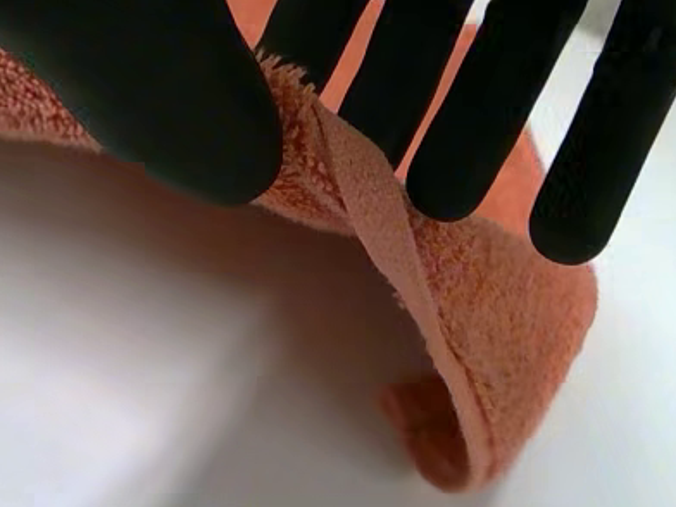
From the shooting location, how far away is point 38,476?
17.6 cm

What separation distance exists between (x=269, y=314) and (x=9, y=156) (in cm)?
11.2

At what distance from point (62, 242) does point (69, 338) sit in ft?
0.128

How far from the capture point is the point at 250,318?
0.231 metres

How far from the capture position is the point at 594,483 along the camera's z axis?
9.24 inches

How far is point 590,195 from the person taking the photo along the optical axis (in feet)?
0.392

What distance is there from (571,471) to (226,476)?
0.397 feet

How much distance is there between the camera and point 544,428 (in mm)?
245

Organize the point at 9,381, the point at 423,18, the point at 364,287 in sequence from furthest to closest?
1. the point at 364,287
2. the point at 9,381
3. the point at 423,18

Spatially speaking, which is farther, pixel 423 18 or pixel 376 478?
pixel 376 478

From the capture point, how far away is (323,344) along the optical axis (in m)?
0.233

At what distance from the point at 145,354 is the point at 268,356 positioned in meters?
0.038

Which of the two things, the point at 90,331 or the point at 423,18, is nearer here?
the point at 423,18

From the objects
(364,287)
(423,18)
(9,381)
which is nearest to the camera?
(423,18)

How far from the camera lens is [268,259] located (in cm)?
25.3

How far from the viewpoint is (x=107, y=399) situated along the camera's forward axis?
0.644 feet

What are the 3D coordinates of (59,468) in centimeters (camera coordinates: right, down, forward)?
(-7.2, 5.6, 17.9)

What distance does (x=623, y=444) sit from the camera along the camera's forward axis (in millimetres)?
252

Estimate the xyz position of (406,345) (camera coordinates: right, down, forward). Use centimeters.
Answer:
(2.5, 3.3, 24.6)

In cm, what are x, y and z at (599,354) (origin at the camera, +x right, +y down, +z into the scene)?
(11.1, 4.3, 28.4)

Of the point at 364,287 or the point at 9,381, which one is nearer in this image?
the point at 9,381

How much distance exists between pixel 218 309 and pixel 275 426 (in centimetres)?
4.6
